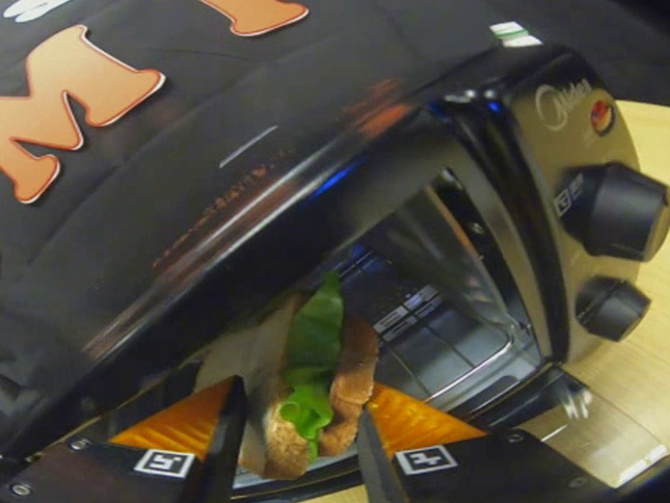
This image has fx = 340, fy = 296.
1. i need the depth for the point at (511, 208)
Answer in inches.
3.4
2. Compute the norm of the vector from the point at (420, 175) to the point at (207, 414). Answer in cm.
10.8
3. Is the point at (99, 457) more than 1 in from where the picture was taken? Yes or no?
Yes
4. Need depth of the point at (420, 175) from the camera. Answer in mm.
81
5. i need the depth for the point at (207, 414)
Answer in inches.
3.9
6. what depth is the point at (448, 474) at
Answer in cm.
5.8
